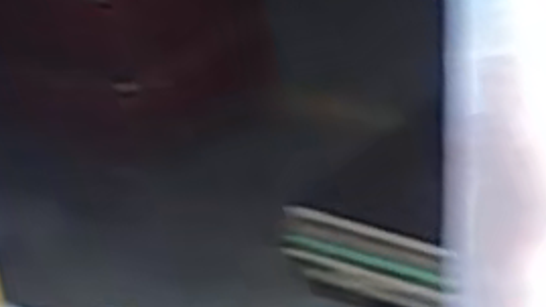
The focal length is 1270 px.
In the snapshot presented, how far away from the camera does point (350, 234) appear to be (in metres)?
2.257

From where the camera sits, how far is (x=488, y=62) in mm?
508

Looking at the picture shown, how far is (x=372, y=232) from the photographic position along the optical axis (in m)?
2.239

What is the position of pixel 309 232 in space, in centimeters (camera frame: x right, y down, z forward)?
(6.7, 14.4, 230.3)

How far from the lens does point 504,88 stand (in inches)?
20.61

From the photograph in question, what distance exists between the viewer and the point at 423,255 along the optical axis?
2182mm

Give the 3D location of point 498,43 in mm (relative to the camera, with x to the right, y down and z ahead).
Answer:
(90, -44, 504)

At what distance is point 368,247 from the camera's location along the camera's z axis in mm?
2259

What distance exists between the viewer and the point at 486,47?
0.502 metres

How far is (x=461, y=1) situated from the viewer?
1.608ft

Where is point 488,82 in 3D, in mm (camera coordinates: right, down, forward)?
(89, -29, 520)

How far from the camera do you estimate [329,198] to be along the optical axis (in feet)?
8.221
